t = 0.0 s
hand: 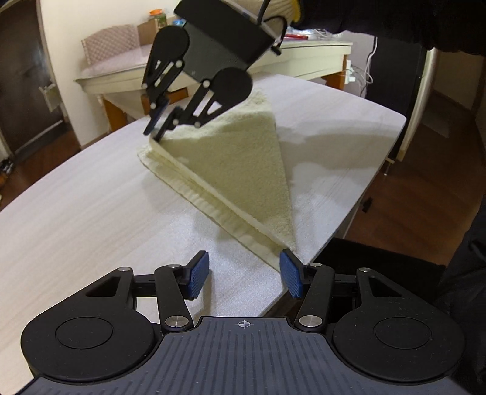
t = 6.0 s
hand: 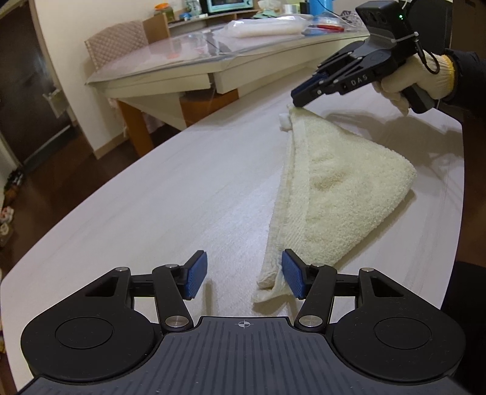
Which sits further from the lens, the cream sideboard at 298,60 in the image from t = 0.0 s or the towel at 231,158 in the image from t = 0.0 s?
The cream sideboard.
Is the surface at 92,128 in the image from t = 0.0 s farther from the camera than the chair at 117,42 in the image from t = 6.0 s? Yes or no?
Yes.
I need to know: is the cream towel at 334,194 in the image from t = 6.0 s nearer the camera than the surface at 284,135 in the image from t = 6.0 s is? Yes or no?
Yes.
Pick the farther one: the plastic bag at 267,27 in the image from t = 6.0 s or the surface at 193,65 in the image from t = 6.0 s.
The plastic bag at 267,27 in the image from t = 6.0 s.
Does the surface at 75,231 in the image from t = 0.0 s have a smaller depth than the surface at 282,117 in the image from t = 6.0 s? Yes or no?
Yes.
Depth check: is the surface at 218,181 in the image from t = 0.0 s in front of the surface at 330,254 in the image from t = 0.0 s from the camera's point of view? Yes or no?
Yes.
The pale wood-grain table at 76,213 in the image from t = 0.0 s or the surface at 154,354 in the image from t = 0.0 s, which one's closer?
The surface at 154,354 in the image from t = 0.0 s.
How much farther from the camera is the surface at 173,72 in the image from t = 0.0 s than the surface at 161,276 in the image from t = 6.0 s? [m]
0.115 m.
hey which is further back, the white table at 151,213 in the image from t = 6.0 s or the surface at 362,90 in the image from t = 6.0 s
The surface at 362,90 in the image from t = 6.0 s.
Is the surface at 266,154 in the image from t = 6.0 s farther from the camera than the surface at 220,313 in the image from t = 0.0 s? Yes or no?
Yes.
